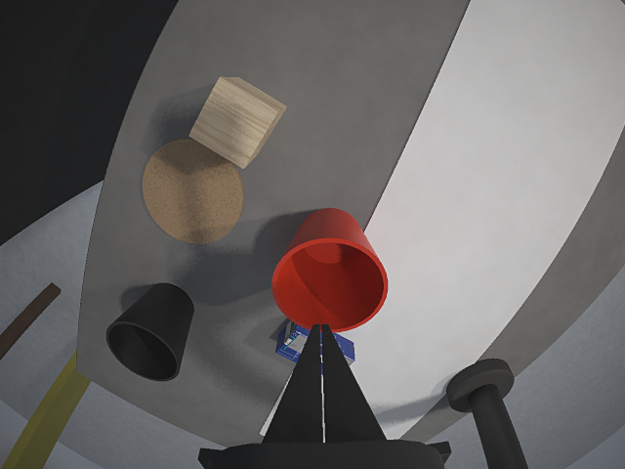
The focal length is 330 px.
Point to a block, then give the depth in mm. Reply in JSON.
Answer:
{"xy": [236, 120], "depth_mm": 195}

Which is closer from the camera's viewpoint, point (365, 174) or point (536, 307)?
point (365, 174)

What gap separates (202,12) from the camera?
200 mm

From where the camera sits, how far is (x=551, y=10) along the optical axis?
0.570 feet

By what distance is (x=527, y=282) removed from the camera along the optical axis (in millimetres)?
288

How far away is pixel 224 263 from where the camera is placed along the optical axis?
29.4cm

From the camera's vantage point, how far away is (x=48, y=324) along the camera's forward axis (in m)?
1.586

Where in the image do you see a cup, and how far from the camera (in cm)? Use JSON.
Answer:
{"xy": [330, 274], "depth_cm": 27.1}

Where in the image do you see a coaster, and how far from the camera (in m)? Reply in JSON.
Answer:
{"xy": [192, 191], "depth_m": 0.261}

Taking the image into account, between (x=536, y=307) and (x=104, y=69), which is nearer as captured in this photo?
(x=536, y=307)

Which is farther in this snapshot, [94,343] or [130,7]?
[130,7]

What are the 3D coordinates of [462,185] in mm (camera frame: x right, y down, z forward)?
(122, -41, 248)

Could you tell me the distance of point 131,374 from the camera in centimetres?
38.8

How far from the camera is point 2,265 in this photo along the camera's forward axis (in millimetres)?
1410

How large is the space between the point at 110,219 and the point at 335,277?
8.73 inches

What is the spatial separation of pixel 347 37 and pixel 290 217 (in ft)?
0.487

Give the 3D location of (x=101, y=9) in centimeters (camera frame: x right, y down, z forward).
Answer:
(-38.4, -40.0, 40.8)

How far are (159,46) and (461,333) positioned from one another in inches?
15.53

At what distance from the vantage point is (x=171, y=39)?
0.209 m

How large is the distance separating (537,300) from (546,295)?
1.2cm
